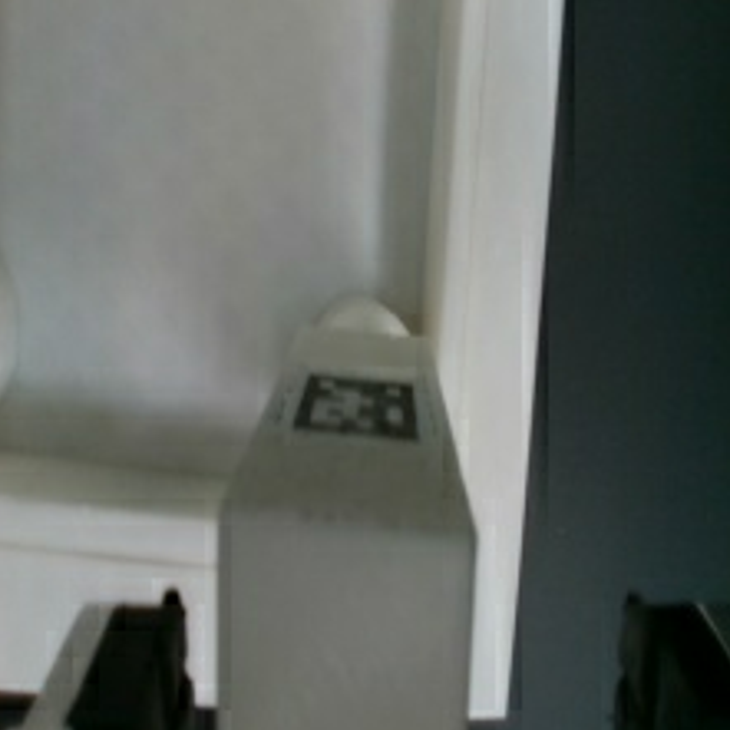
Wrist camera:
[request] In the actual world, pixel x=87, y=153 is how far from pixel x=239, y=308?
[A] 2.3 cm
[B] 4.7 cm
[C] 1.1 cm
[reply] [B]
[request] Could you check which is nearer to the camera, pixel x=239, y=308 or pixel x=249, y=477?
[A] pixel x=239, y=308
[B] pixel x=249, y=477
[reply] [B]
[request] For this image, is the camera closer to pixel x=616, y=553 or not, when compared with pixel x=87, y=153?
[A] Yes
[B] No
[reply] [B]
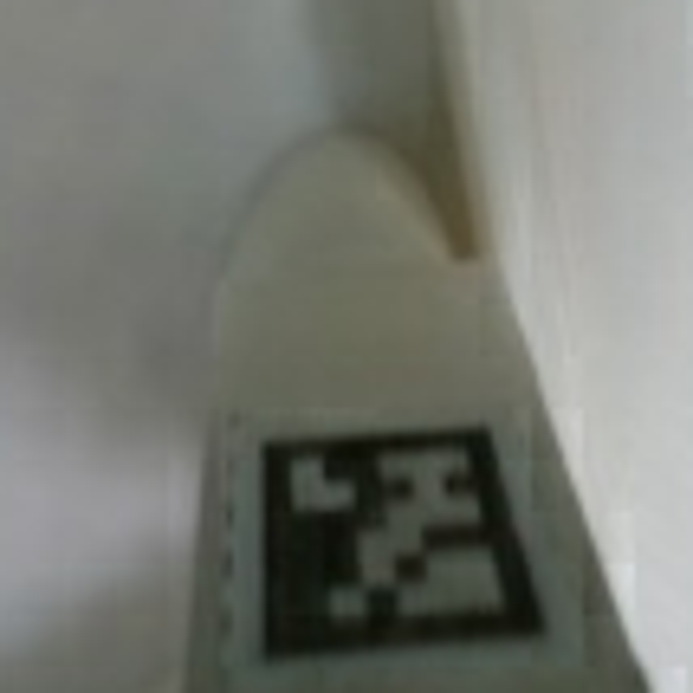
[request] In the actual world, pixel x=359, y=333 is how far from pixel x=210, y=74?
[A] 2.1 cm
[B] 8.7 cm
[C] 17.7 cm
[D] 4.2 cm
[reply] [D]
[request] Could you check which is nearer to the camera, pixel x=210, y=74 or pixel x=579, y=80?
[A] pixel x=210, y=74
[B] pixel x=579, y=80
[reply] [B]
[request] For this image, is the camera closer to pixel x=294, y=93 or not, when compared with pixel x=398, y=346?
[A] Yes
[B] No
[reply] [B]
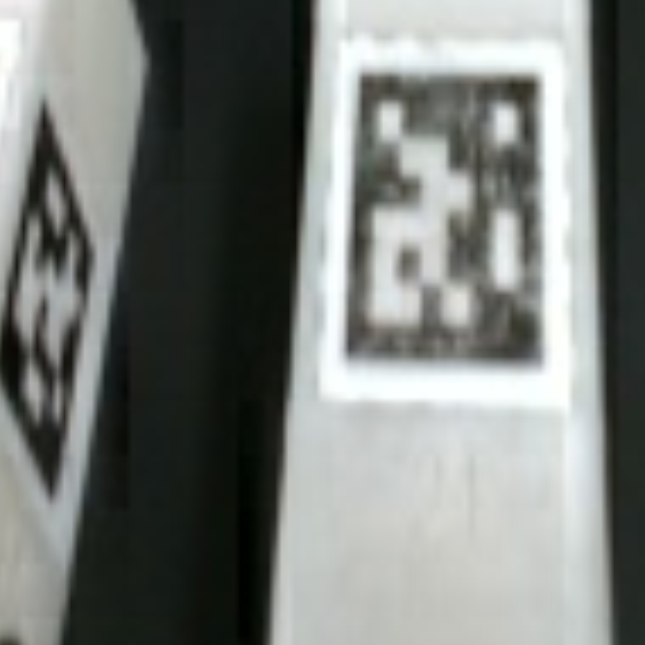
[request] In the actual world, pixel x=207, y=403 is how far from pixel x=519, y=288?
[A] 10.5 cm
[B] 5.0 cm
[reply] [B]
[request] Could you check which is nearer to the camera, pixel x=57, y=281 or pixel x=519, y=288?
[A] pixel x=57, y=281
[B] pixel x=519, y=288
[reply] [B]
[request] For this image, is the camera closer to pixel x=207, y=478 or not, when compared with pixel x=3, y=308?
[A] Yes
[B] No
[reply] [B]
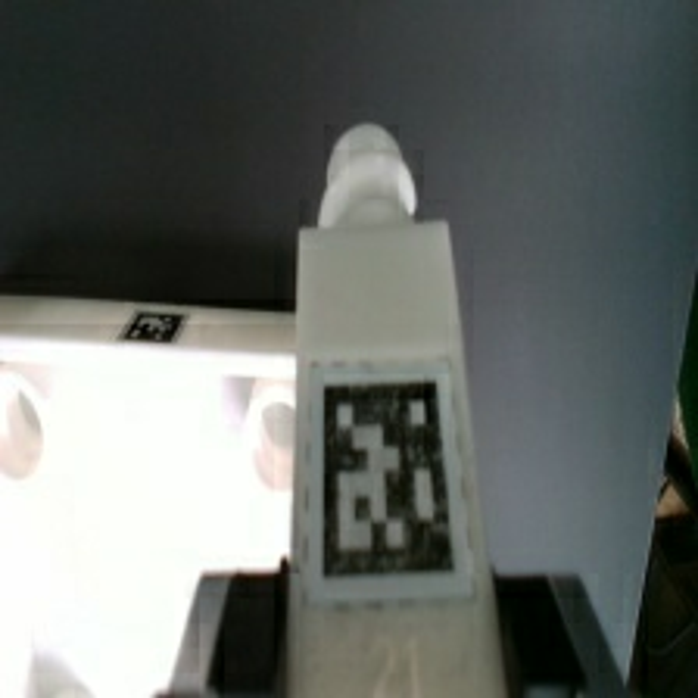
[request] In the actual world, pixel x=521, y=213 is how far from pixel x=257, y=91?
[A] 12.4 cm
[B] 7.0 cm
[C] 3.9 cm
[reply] [A]
